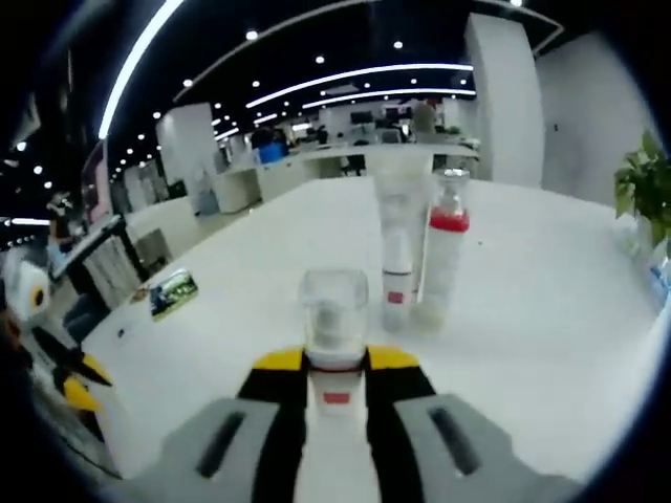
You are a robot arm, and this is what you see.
Q: Estimate, in the real 3D scene, the distance from the red collar at (450, 220) to the white tube at (397, 247). Give it in m. A rough figure will do. Tell me briefly.
A: Estimated: 0.05 metres.
Q: Tell me the distance from the viewpoint to the red collar at (450, 220). Give it in m. A rough figure will do. Tell me briefly.
A: Roughly 0.17 metres.
Q: camera-to-spot at pixel (323, 68) minus camera-to-white tube at (397, 247) in m? A rough figure will do. Tell me briefly.
A: 3.51 metres farther.
Q: In this picture, how far from the camera is the spot at pixel (290, 253) in m? A rough figure will do. Tell me briefly.
A: Looks like 0.43 metres.
Q: Compute the depth of the spot at pixel (438, 252) in camera coordinates. Give it in m. A rough figure will do. Answer in a sentence.
A: It's roughly 0.18 metres from the lens.
Q: How far from the spot at pixel (480, 276) is the spot at pixel (438, 252) in m? A rough figure will do. Tell me briefly.
A: Best guess: 0.16 metres.
Q: The spot at pixel (501, 327) further away than the spot at pixel (148, 269)?
A: no
